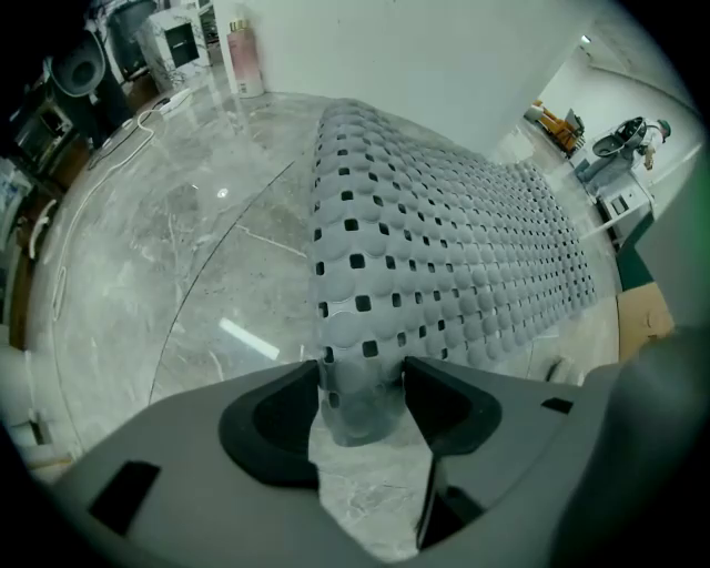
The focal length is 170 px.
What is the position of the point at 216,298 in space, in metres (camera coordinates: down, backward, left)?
(0.016, -0.131, 0.135)

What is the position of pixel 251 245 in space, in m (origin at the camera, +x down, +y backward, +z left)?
(-0.037, -0.150, 0.108)

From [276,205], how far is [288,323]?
128mm

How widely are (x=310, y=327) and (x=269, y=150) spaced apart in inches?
10.06

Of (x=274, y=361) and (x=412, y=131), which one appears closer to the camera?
(x=274, y=361)

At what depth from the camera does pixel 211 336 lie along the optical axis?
12.1 cm

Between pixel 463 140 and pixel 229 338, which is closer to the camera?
pixel 229 338

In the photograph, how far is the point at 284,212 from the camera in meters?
0.165

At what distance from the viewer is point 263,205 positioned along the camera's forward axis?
0.164 m

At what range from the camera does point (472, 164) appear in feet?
0.607

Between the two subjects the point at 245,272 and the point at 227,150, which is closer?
the point at 245,272

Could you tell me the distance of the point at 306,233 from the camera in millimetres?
162

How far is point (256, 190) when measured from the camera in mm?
169

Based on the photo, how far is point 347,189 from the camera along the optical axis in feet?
0.353

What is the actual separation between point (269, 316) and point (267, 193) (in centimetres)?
14.1

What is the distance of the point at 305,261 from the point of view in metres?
0.153

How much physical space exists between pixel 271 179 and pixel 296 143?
0.084 m

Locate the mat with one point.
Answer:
(445, 243)
